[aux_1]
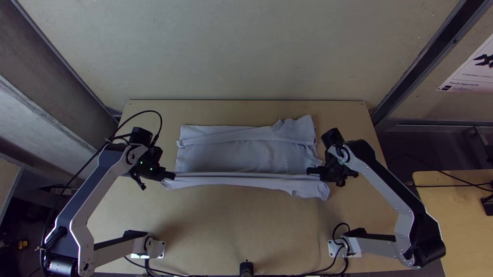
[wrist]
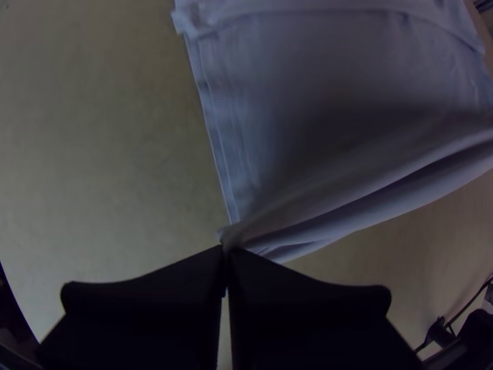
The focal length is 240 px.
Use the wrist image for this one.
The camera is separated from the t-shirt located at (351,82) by 20.6 centimetres.
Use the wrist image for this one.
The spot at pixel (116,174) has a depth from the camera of 18.5 centimetres.
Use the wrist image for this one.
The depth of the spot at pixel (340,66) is 20.5 centimetres.
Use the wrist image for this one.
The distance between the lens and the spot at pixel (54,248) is 17.7 centimetres.
